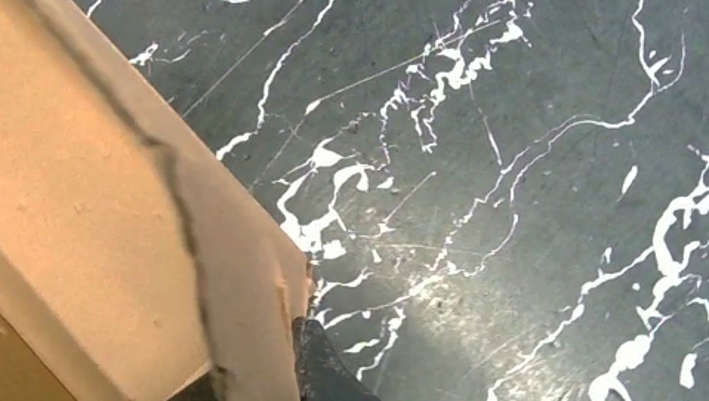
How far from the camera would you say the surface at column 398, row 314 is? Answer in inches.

Roughly 9.0 in.

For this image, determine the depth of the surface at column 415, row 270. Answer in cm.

Around 23.0 cm.

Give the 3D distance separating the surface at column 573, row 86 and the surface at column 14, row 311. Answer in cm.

roughly 20.4 cm

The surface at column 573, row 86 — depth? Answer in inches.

Around 9.4 in.

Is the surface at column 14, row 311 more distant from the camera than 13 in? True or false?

False.

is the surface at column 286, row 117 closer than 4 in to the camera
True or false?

False.

